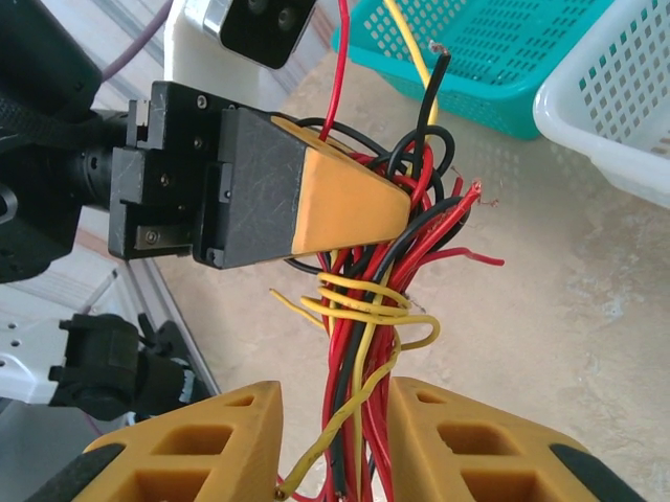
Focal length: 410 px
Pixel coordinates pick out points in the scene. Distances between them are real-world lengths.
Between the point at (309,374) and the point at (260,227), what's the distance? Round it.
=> roughly 11 inches
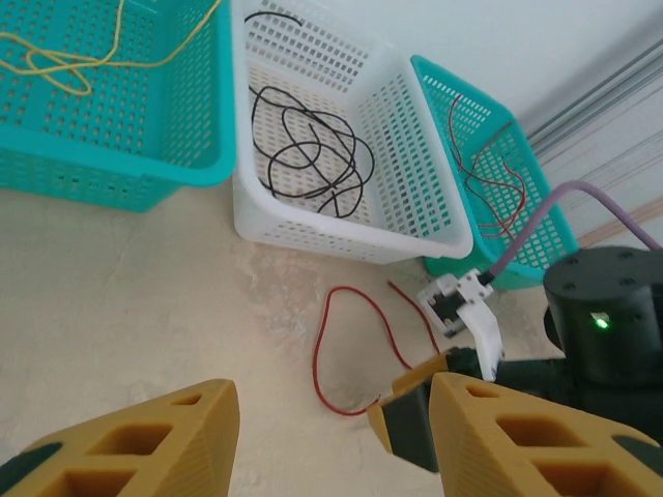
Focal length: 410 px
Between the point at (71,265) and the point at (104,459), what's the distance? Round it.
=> roughly 11 inches
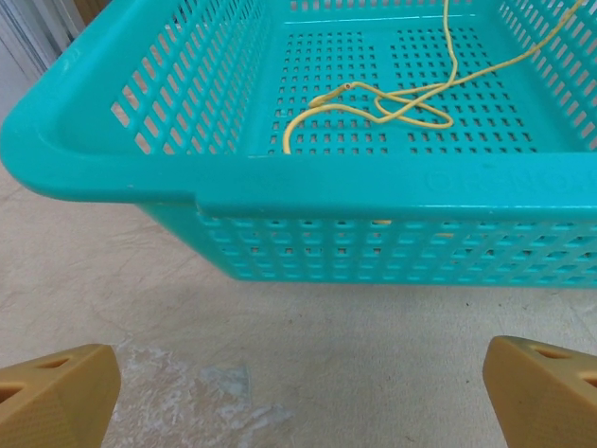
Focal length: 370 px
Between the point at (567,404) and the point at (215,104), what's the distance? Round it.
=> roughly 8 inches
